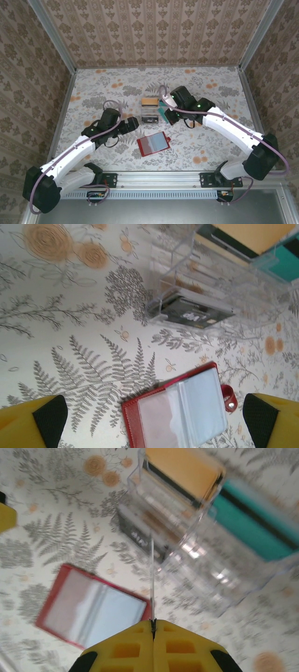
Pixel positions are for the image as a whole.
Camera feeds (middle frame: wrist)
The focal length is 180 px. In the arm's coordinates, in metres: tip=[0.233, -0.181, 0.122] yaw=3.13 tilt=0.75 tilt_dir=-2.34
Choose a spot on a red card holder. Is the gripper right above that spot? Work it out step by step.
Red card holder: at (178, 410)
Where the gripper would land: (96, 377)
Offset right in the picture ≈ 0.099 m
Offset up in the picture ≈ -0.050 m
Picture right, in the arm's axes = (cos(yaw), sin(yaw)) = (cos(3.13), sin(3.13)) = (-1.000, 0.012)
Picture up, in the arm's axes = (-sin(yaw), cos(yaw)) = (-0.012, -1.000)
Move = offset right * picture right + offset up * picture up = 0.099 * (-1.000, 0.012) + (-0.050) * (-0.012, -1.000) = (-0.098, 0.051) m
Goal = tip + move = (0.233, -0.181) + (-0.098, 0.051) = (0.135, -0.130) m
Length of the move = sqrt((-0.098)^2 + 0.051^2) = 0.110 m
Lined up (within 0.02 m)? 0.110 >= 0.02, so no
